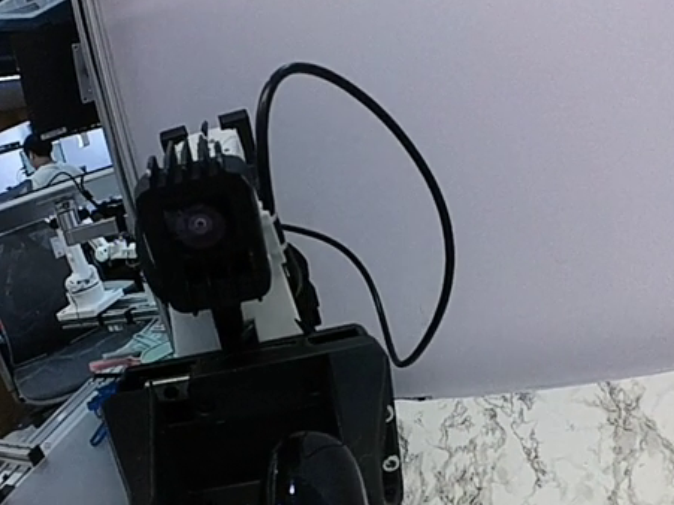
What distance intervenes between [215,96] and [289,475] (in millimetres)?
657

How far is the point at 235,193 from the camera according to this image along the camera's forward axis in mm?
153

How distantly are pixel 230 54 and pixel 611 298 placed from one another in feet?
2.05

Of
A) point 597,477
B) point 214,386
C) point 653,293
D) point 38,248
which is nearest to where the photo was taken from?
point 214,386

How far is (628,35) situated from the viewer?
21.19 inches

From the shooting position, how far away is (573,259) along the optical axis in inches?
25.67

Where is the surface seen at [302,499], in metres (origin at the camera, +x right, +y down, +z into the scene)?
(-0.006, 0.045, 0.086)

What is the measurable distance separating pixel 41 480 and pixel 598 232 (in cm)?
88.2

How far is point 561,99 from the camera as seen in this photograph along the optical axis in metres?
0.59

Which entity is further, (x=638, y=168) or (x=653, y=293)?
(x=653, y=293)

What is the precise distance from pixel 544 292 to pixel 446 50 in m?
0.35

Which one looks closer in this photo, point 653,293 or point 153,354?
point 653,293

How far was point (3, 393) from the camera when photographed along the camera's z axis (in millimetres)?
2233

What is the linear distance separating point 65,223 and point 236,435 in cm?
85.6

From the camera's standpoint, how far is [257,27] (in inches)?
24.91

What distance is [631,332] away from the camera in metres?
0.66

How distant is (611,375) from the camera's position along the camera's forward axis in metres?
0.69

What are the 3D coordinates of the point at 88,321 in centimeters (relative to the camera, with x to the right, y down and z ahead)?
(-67.6, 18.7, 128.6)

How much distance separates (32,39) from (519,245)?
869mm

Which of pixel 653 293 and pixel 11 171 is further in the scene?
pixel 11 171

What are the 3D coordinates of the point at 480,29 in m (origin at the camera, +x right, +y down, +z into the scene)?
(0.177, -0.273, 0.577)

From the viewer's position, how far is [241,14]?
0.63 meters

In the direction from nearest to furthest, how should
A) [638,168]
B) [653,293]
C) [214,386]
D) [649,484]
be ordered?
[214,386], [649,484], [638,168], [653,293]
